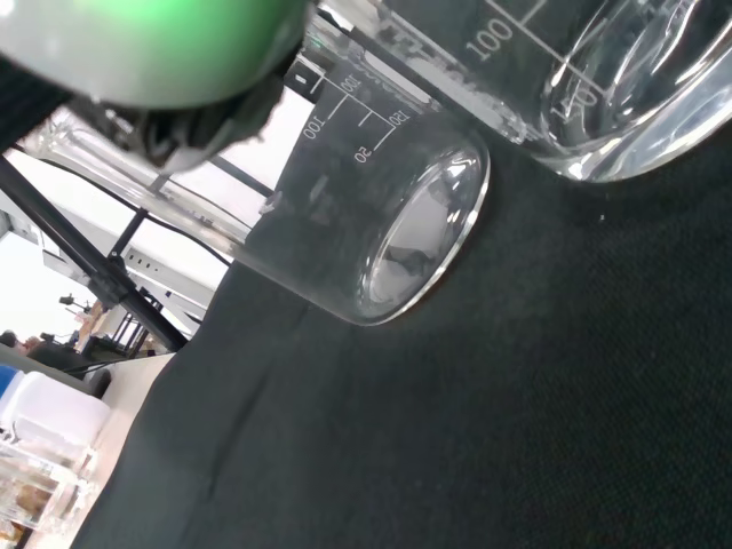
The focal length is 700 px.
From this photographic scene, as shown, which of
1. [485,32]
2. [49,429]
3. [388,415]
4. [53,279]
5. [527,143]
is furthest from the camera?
[53,279]

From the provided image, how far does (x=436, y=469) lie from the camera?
0.423 ft

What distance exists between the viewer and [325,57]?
18.6cm

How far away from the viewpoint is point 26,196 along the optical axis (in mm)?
607

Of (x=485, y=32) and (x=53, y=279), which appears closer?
(x=485, y=32)

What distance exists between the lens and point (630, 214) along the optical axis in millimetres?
118

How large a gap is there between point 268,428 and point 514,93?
0.144m

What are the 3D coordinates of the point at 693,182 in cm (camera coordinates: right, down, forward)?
(5.0, -1.4, 10.9)

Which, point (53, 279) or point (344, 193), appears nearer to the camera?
point (344, 193)

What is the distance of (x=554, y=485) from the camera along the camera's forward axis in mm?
101

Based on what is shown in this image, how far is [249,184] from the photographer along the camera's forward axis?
0.192 meters

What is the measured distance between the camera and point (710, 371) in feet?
0.287

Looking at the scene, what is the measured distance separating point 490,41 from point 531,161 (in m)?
0.053

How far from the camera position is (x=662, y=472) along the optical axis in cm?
8.6

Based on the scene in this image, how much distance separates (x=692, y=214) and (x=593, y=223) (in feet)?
0.073

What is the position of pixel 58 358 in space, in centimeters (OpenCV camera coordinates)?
(-52.8, 14.1, 120.1)

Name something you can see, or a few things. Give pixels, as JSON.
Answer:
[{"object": "held beaker", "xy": [379, 219]}]

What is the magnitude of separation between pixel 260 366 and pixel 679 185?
19.4cm
